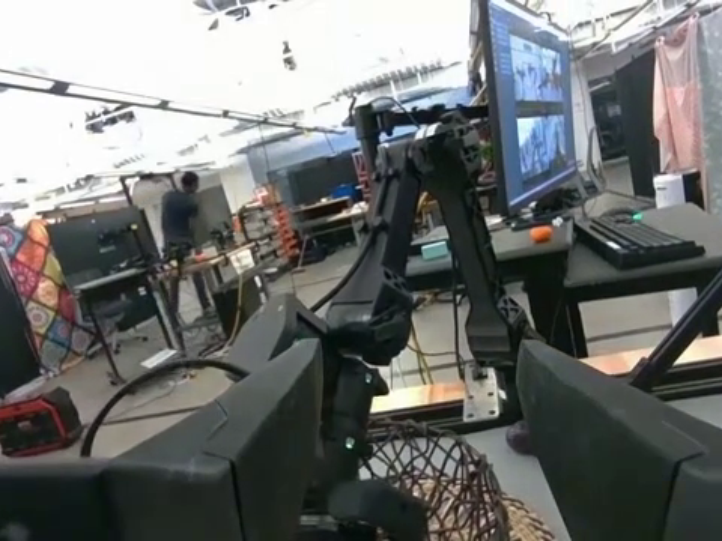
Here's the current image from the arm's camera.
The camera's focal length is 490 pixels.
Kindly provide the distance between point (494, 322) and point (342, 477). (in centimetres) 32 centimetres
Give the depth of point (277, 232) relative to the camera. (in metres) 4.99 metres
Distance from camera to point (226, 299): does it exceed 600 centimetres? no
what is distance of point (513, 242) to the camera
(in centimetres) 107 centimetres
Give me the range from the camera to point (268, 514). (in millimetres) 71 millimetres
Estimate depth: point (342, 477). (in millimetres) 361 millimetres
